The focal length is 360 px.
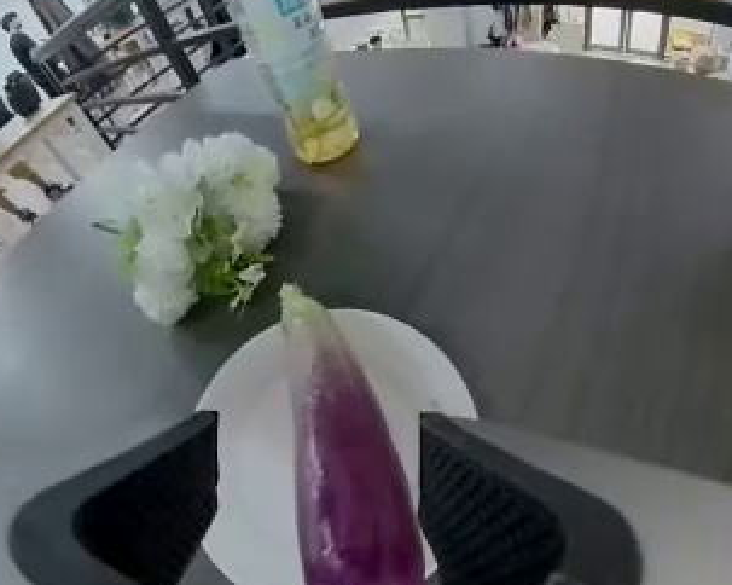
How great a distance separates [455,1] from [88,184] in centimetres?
63.1

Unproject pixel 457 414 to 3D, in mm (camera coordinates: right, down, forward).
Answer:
(43, 57, 171)

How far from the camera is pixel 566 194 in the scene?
23.5 centimetres

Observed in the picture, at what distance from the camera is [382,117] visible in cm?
34.0

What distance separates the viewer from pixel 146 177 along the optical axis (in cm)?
20.7

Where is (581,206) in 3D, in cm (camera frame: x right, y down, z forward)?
(14.4, -5.3, 22.7)

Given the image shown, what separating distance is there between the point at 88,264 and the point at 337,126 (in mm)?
304

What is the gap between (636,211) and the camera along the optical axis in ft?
0.70

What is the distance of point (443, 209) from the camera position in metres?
0.26

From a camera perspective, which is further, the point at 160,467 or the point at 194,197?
the point at 194,197

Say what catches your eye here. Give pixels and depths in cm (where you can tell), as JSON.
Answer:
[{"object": "small white plate", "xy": [245, 443], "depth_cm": 18.8}, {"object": "dark table", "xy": [675, 262]}, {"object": "purple eggplant", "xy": [349, 482]}]

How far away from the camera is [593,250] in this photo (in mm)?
208

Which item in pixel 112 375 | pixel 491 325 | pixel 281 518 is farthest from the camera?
pixel 112 375

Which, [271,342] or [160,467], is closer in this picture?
[160,467]

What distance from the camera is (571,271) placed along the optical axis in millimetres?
205

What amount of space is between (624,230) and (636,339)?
74 millimetres

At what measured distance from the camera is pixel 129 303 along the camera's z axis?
0.28m

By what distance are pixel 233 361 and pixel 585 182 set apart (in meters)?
0.26
